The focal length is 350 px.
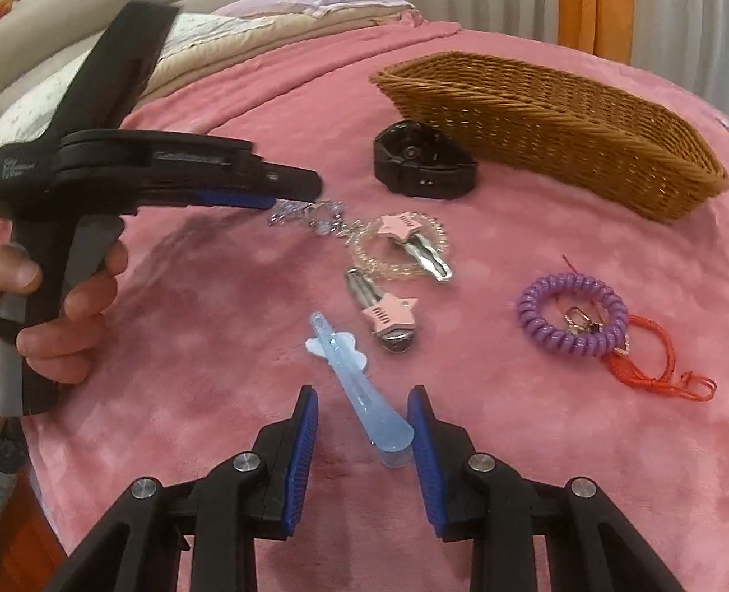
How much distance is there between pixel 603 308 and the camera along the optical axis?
0.143 m

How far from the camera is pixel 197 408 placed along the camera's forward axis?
0.133m

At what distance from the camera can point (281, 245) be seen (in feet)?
0.653

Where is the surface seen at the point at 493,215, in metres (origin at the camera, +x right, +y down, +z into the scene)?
(0.079, -0.050, 0.198)

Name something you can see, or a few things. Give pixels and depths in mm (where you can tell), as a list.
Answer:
- pink blanket (585, 436): 105 mm
- clear beaded bracelet (400, 253)
- pale blue hair clip (361, 394): 119 mm
- red cord (659, 383)
- purple coil wristband (571, 315): 144 mm

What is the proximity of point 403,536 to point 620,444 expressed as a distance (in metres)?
0.091

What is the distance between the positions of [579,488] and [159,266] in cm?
24.6

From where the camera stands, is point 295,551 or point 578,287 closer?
point 295,551

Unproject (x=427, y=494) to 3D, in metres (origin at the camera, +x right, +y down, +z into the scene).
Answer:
(0.016, 0.050, 0.076)

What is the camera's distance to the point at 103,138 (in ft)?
0.304

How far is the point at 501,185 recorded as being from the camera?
0.721 feet

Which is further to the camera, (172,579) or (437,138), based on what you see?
(437,138)

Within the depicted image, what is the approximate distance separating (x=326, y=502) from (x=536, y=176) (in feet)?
0.804

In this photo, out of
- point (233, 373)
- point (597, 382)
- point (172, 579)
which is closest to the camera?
point (172, 579)

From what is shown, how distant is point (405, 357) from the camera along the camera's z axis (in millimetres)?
140

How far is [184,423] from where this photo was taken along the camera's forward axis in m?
0.129

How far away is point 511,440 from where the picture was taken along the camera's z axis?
0.361 feet

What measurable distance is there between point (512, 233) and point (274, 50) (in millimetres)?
753
